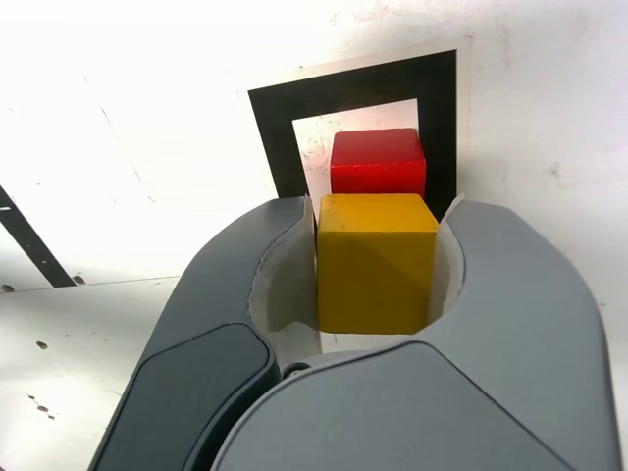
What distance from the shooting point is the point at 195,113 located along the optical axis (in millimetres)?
194

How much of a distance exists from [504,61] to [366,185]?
0.273 ft

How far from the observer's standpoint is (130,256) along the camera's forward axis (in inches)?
10.11

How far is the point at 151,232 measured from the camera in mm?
242

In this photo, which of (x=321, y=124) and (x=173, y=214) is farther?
(x=173, y=214)

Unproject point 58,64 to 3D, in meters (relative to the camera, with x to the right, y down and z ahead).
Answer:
(-0.124, -0.084, 0.187)

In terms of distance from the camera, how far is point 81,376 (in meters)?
0.352

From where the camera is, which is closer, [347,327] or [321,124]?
[347,327]

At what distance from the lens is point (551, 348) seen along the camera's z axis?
0.199 ft

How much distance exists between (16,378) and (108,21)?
1.173ft

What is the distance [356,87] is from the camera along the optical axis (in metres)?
0.179

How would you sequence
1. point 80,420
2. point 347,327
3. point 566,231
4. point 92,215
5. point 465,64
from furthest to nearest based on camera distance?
1. point 80,420
2. point 92,215
3. point 566,231
4. point 465,64
5. point 347,327

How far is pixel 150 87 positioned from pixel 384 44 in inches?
4.50

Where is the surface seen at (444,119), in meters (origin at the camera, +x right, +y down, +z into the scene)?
(0.064, -0.056, 0.184)

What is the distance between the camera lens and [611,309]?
0.242 metres

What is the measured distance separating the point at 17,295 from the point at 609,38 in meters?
0.397

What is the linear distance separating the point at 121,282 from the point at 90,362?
118 mm

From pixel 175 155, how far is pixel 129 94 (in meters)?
0.037

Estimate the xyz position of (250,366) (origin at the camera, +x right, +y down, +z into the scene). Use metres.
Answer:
(-0.011, 0.023, 0.067)

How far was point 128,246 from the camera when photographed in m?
0.252

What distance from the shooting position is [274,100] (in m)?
0.187

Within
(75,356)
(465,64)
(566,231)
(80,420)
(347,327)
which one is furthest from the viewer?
(80,420)

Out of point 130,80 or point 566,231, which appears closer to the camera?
point 130,80
